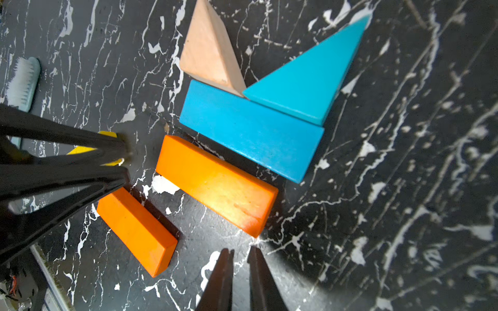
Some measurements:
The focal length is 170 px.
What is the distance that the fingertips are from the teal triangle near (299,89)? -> 3 inches
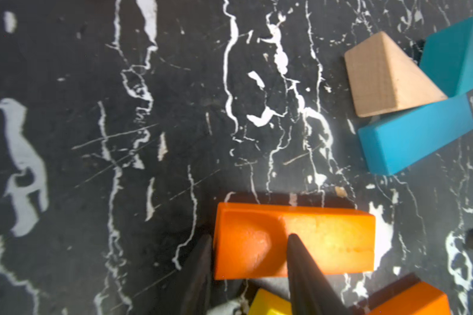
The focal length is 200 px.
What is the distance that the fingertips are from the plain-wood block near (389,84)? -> 4 inches
